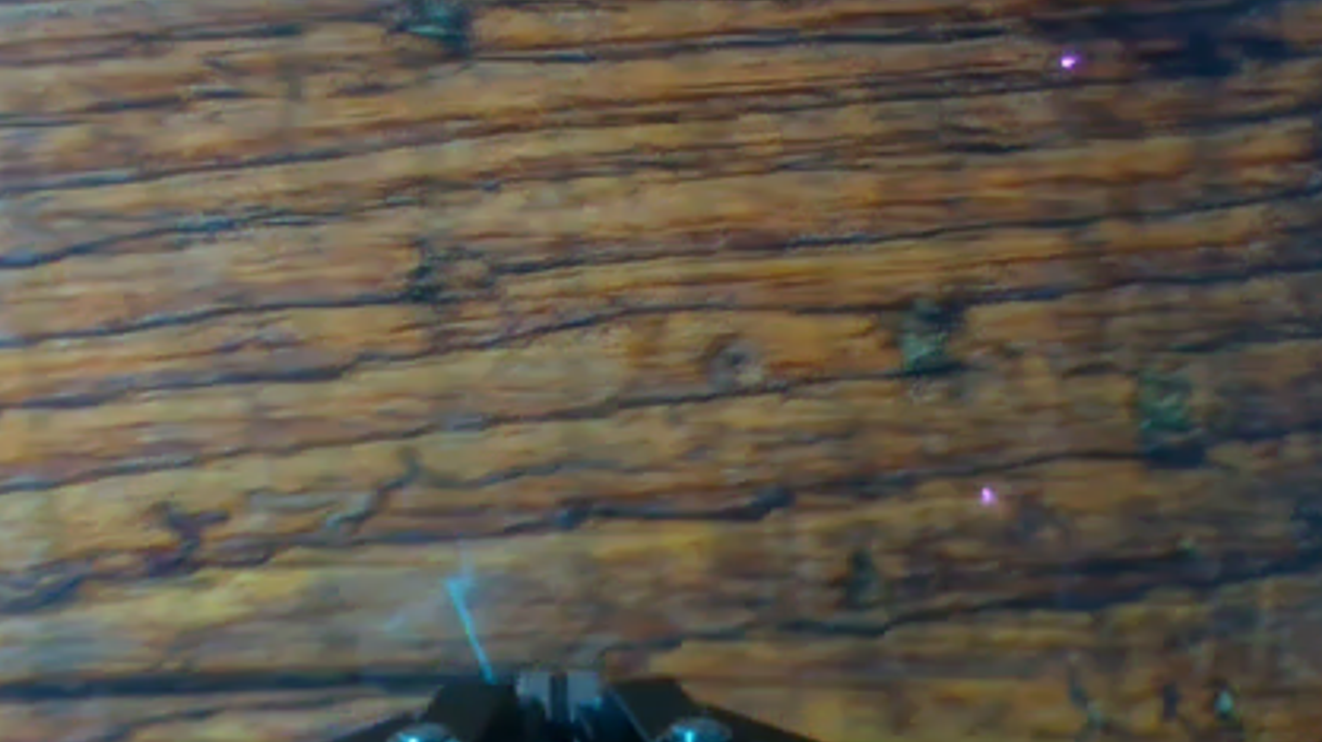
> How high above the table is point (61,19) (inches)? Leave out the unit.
0.0
